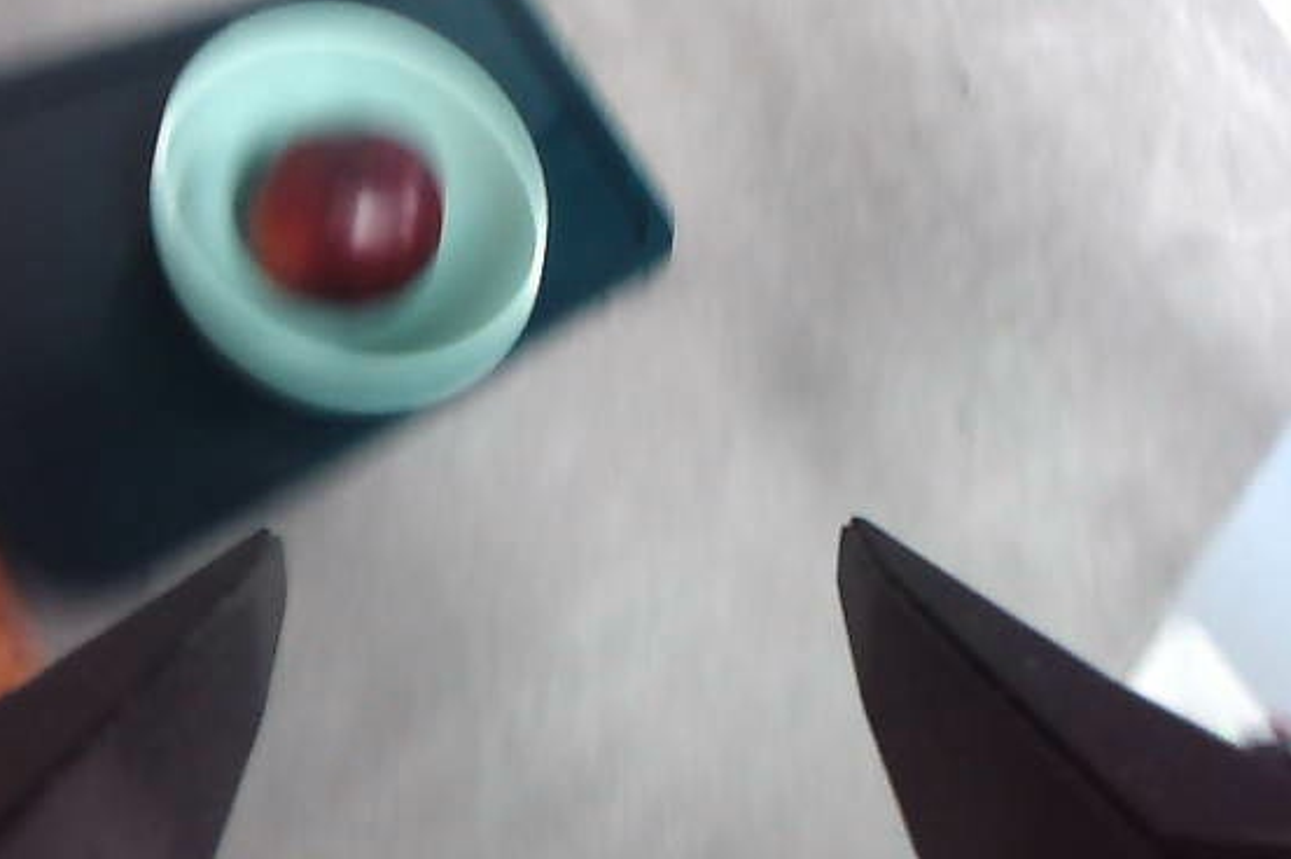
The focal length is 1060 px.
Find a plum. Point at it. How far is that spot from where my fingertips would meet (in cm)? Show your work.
Where the fingertips would meet: pixel (574, 554), depth ≈ 12.3 cm
Plum: pixel (346, 215), depth ≈ 32.7 cm
Forward = object depth − fingertip depth = 32.7 − 12.3 = 20.4 cm
Right of the fingertips ≈ -6.9 cm
Down from the fingertips ≈ -5.6 cm
Distance = √(forward² + right² + down²) = √(20.4² + (-6.9)² + (-5.6)²) = 22.3 cm
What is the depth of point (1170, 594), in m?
0.498
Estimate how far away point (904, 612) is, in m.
0.101
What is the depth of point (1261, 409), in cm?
58.3
